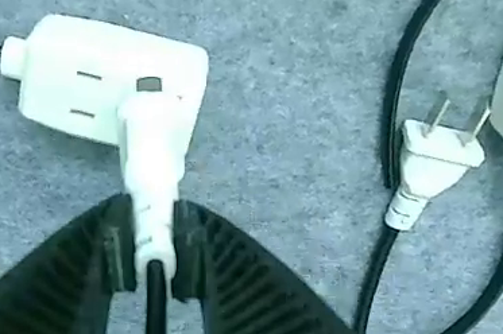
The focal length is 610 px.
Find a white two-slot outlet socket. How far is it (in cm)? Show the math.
Position in the image: (78, 66)
Endpoints: (86, 137), (114, 26)
Size in the image = sqrt((114 - 86)^2 + (137 - 26)^2) = 114 px
Physical size ≈ 3.3 cm
Distance = focal length * physical size / size in the image = 610 * 3.3 / 114 = 17.7 cm
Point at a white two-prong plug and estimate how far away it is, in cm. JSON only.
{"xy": [437, 155], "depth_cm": 18.5}
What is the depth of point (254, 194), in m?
0.205
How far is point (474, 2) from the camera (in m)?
0.175
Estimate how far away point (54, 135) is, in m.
0.193
